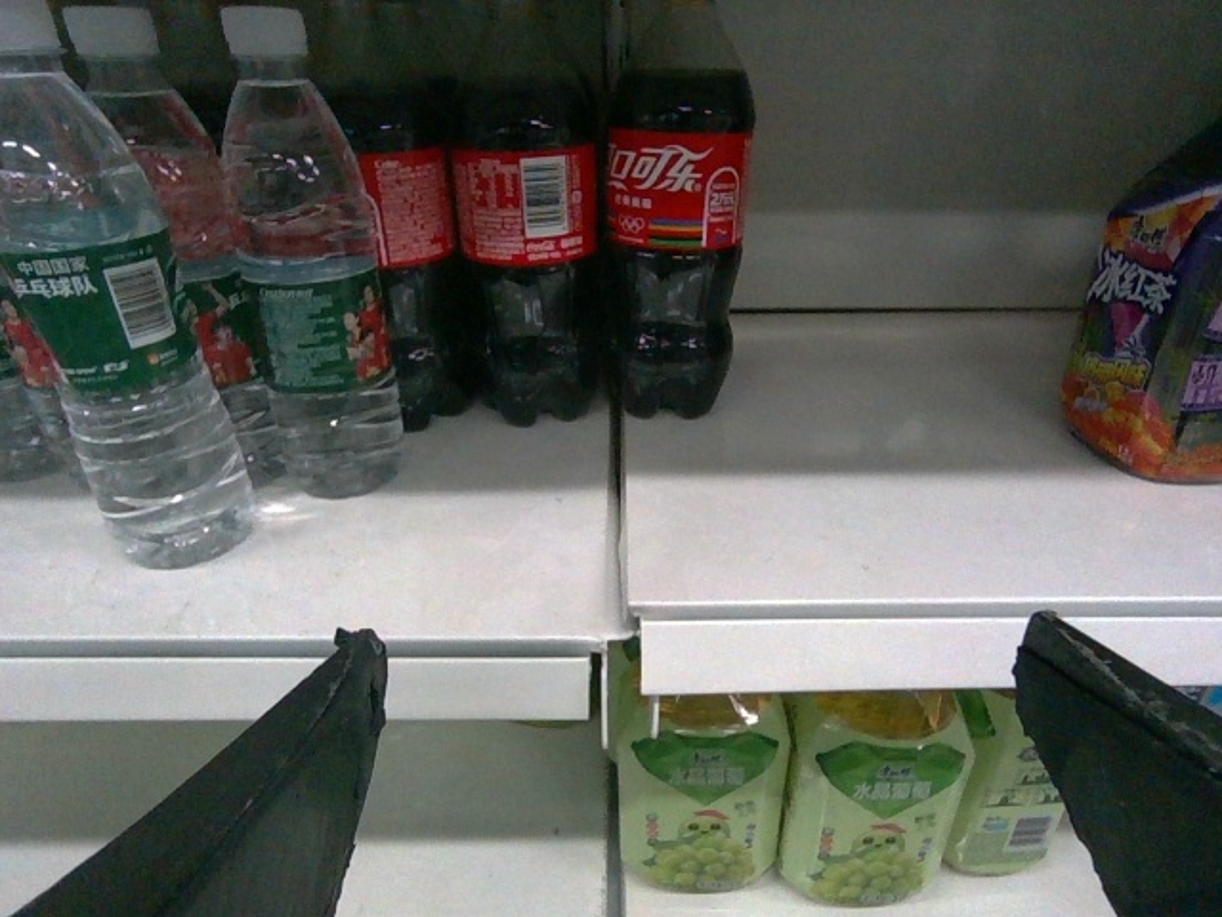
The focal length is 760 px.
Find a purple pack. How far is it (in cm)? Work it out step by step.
Position in the image: (1156, 325)
Edges: (1140, 180), (1140, 476)
Size in pixels = 476 - 180 = 296 px
True size ≈ 15.1 cm
Distance = focal length * true size / size in pixels = 760 * 15.1 / 296 = 38.8 cm
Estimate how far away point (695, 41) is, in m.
0.40
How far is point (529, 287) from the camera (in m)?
0.42
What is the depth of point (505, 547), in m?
0.37
